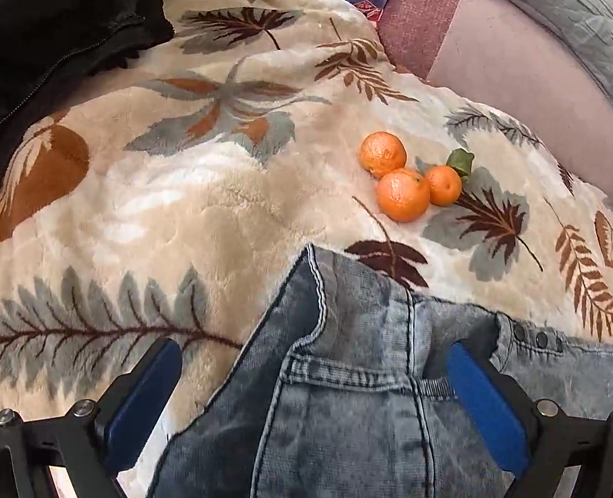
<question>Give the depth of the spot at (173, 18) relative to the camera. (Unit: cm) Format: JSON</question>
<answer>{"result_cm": 28.7}</answer>
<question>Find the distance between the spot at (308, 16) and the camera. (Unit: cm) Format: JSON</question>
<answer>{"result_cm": 31.5}</answer>
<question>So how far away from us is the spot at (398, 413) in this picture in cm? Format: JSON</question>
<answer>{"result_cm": 12.2}</answer>
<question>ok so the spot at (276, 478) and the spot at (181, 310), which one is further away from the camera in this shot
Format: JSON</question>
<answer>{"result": "spot at (181, 310)"}</answer>
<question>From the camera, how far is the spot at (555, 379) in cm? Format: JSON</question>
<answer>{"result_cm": 16.2}</answer>
